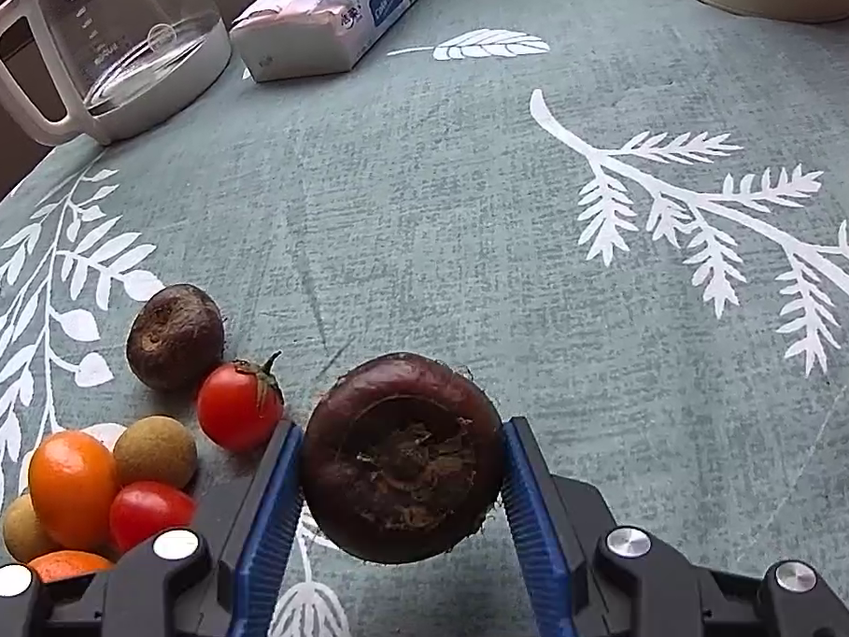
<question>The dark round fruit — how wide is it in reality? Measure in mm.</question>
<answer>40 mm</answer>
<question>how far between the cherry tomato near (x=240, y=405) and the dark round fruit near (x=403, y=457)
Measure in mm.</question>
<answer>79 mm</answer>
